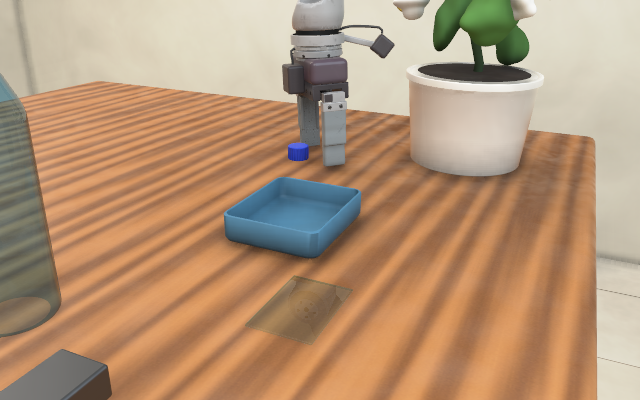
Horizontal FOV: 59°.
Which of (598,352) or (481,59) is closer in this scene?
(481,59)

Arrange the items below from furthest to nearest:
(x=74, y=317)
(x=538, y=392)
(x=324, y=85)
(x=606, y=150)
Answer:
(x=606, y=150) > (x=324, y=85) > (x=74, y=317) > (x=538, y=392)

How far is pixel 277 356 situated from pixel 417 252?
0.194 meters

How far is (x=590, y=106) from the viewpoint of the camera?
6.367 ft

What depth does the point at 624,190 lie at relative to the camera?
78.25 inches

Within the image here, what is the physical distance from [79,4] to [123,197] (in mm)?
2455

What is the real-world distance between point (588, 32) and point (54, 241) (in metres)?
1.853

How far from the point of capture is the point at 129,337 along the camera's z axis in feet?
1.303

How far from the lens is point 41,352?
38.1 centimetres

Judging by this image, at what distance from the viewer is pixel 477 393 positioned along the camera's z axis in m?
0.349

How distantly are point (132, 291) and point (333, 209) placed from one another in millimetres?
234

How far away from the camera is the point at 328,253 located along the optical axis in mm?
518

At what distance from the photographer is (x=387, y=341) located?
15.62 inches

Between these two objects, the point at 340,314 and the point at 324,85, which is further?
the point at 324,85

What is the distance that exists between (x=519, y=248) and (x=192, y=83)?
7.470 ft

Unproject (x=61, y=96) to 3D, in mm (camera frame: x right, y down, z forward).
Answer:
(-516, -207, 1126)

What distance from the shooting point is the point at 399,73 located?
2.177 m

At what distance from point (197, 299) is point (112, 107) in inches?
27.97

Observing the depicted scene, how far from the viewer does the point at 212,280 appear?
18.54 inches

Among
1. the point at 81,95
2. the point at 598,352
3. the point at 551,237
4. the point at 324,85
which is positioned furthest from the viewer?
the point at 598,352

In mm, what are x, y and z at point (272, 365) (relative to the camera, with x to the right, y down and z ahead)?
(-31, 109, 371)

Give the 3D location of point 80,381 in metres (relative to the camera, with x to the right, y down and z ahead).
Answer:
(-0.113, 0.086, 0.267)

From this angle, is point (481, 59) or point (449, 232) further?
point (481, 59)
